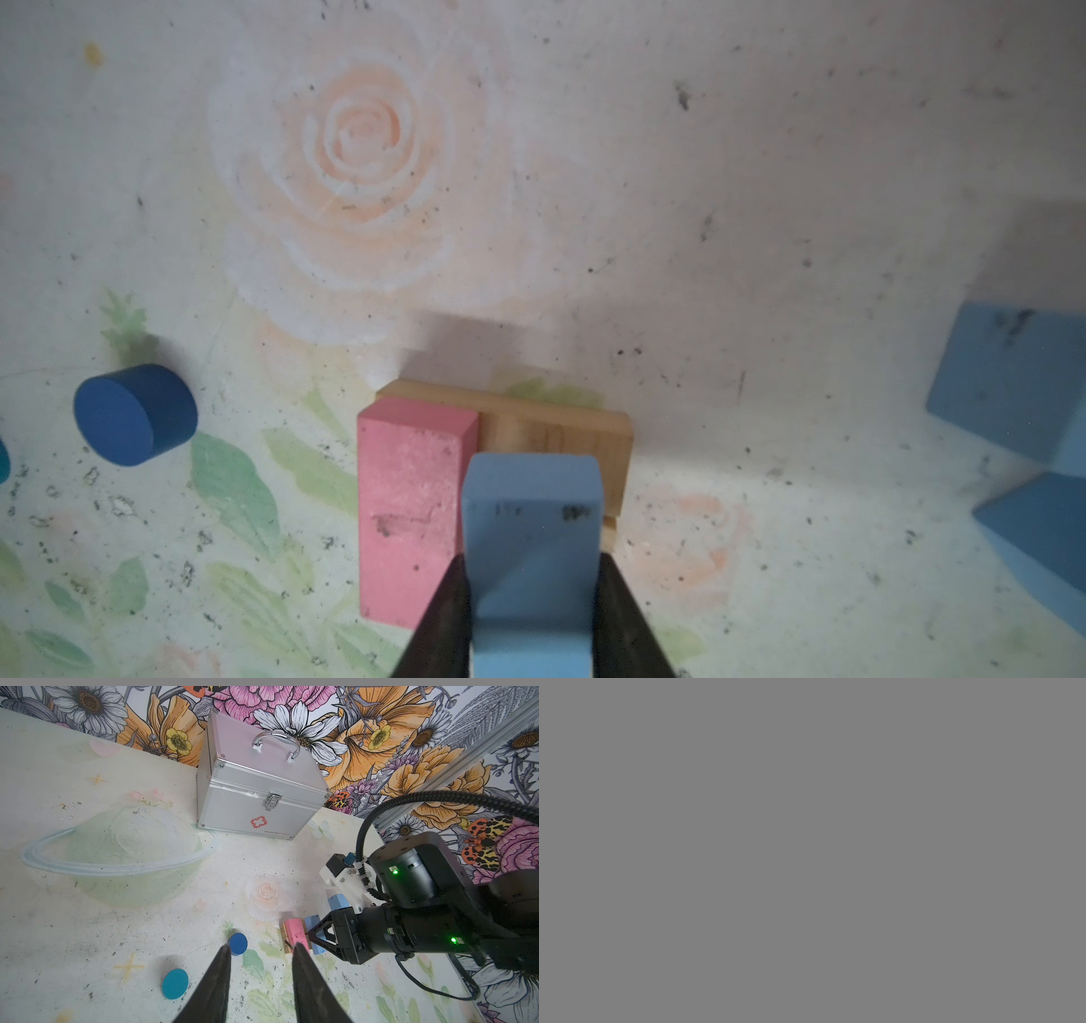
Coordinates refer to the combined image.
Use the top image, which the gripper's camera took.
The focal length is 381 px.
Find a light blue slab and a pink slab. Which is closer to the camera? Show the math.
Light blue slab: at (531, 517), depth ~ 7.6 cm
Pink slab: at (411, 505), depth ~ 10.0 cm
Depths: 7.6 < 10.0
Answer: light blue slab
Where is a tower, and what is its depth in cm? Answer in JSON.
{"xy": [558, 428], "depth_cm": 10.6}
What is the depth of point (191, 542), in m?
0.155
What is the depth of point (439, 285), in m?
0.115
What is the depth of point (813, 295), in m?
0.102
